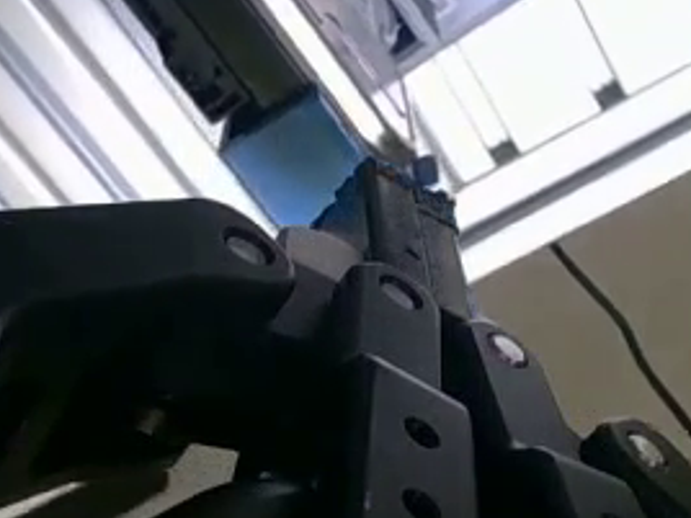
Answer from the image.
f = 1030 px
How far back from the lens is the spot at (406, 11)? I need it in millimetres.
roughly 288 mm
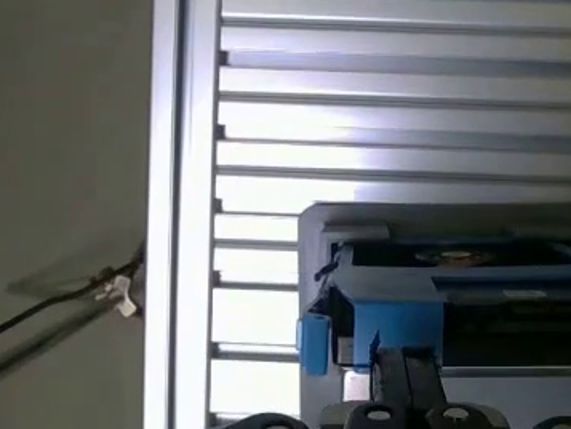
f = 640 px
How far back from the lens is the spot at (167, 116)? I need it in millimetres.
roughly 346 mm
